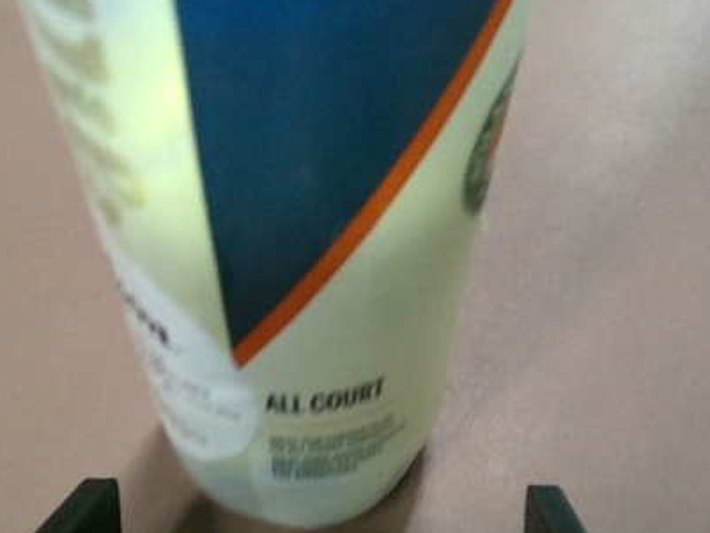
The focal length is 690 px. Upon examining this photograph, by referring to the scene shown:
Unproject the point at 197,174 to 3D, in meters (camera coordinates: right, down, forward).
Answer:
(-0.021, -0.012, 0.091)

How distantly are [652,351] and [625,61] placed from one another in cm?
17.7

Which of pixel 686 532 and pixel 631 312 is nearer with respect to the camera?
pixel 686 532

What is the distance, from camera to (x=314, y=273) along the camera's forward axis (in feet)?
0.339

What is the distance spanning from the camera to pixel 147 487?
0.183 m

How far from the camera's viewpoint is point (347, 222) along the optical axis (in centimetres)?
9.7

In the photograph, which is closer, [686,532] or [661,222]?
[686,532]

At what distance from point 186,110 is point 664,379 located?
180mm

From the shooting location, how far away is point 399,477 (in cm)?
18.0

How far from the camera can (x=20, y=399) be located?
199mm

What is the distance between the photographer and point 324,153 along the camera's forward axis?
0.287 feet

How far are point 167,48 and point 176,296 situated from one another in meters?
0.046

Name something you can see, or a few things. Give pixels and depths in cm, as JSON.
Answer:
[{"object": "can", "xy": [308, 188], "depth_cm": 9.1}]

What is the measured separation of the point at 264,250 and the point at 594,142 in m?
0.227

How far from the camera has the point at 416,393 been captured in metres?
0.149

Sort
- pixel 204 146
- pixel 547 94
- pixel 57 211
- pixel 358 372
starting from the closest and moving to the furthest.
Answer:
pixel 204 146 < pixel 358 372 < pixel 57 211 < pixel 547 94

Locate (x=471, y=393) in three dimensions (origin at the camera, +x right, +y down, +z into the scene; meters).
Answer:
(0.035, 0.038, 0.205)

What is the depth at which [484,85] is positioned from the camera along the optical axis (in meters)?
0.091
